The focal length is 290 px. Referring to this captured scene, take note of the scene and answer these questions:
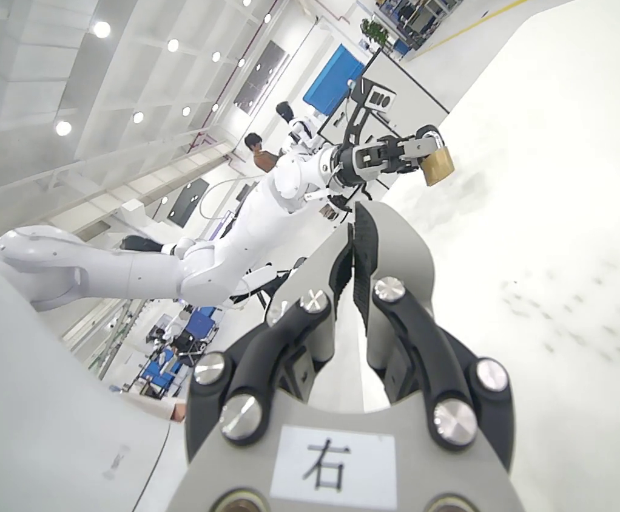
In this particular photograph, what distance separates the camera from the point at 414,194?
491 millimetres

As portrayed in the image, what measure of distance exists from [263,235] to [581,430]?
1.472 feet

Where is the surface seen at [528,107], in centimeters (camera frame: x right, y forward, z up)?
(27.2, 31.3, 18.2)

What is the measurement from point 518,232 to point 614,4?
1.029ft

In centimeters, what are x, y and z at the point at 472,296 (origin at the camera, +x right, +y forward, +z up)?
(15.0, 25.7, -3.7)

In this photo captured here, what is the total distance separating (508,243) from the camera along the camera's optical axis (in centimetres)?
24.6

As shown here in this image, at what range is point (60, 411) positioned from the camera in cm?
35.6

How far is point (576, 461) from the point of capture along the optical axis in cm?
13.9

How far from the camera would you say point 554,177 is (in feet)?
0.761

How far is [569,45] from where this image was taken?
0.954 feet

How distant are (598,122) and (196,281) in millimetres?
580

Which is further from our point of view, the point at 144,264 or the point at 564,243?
the point at 144,264

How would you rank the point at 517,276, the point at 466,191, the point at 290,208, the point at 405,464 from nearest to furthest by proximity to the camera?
1. the point at 405,464
2. the point at 517,276
3. the point at 466,191
4. the point at 290,208

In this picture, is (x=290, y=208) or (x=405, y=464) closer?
(x=405, y=464)

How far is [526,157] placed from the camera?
276 mm

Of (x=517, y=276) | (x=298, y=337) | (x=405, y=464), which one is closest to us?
(x=405, y=464)

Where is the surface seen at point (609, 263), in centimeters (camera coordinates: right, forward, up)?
(19.0, 16.3, -0.6)

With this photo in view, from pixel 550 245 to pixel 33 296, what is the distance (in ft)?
2.220

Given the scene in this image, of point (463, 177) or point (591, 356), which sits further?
point (463, 177)

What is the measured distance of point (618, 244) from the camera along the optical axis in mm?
162

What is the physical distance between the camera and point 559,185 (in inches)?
8.82

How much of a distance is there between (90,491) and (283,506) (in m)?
0.404

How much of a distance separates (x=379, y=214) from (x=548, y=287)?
6.79 inches
